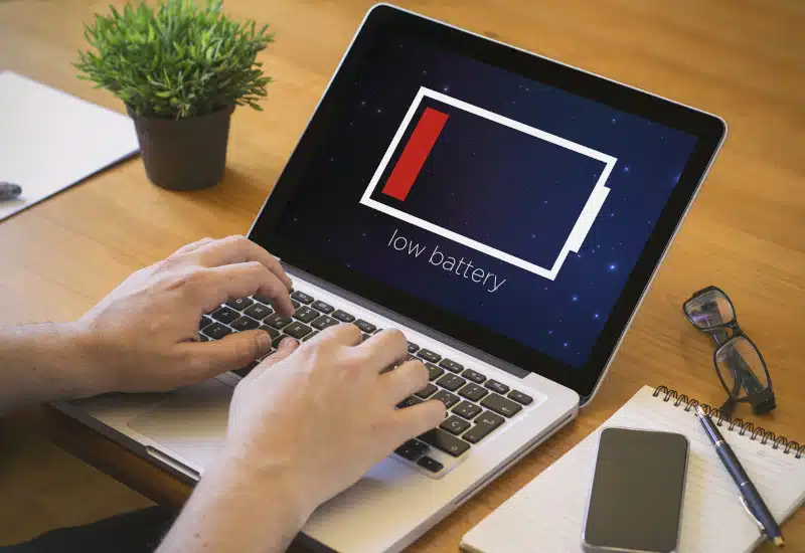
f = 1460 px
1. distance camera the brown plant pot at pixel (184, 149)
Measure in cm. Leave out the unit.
136.3
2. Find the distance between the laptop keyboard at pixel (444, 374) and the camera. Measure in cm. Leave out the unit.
114.7
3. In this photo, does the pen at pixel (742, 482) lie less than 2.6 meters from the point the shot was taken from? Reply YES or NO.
YES
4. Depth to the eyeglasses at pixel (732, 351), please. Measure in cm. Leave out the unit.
122.1
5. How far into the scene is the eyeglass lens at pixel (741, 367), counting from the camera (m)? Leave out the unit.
1.206
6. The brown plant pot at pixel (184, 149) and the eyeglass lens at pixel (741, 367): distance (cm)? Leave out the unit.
54.3
